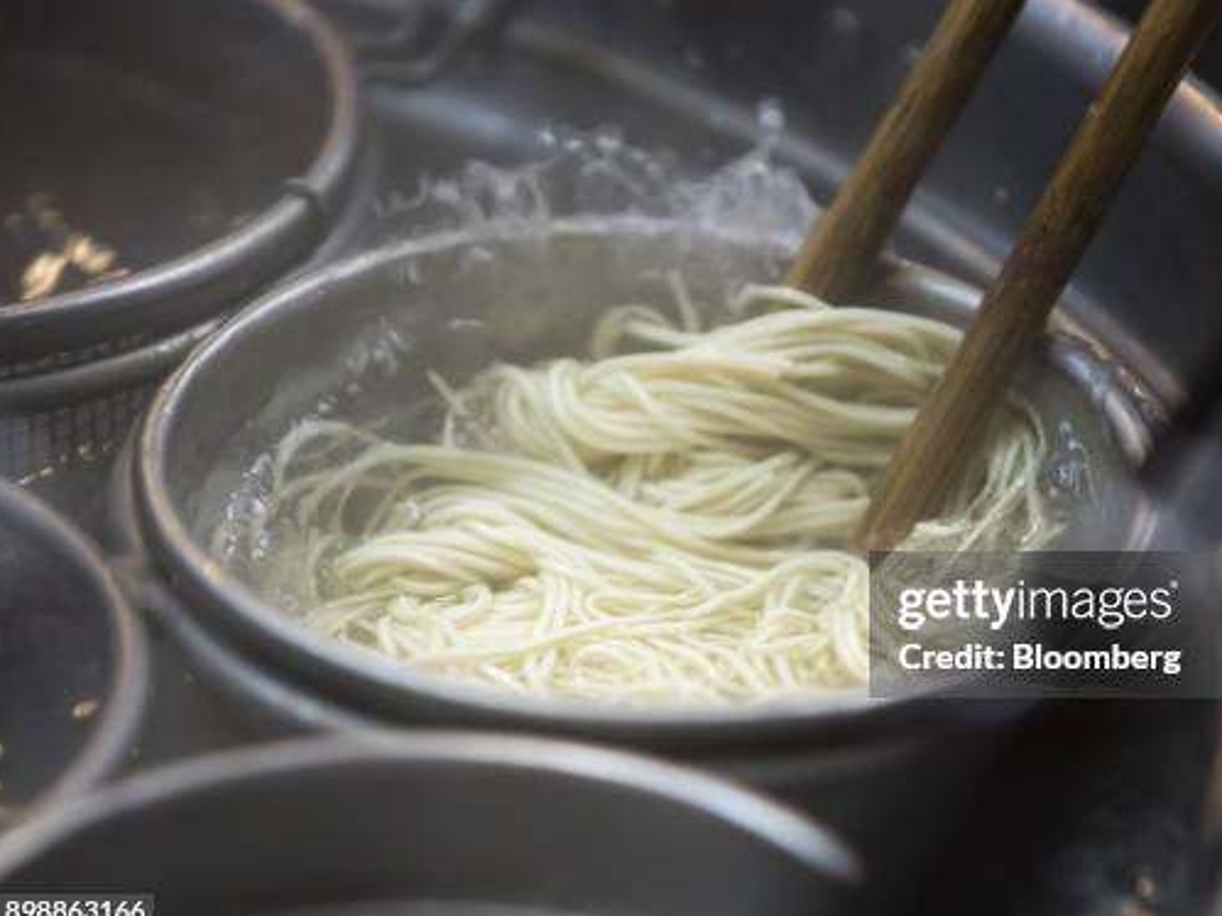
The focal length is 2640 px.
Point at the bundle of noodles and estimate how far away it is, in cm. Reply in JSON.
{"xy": [642, 508], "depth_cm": 40.6}
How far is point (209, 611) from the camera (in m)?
0.328
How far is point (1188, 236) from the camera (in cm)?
40.6
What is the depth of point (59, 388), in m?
0.374
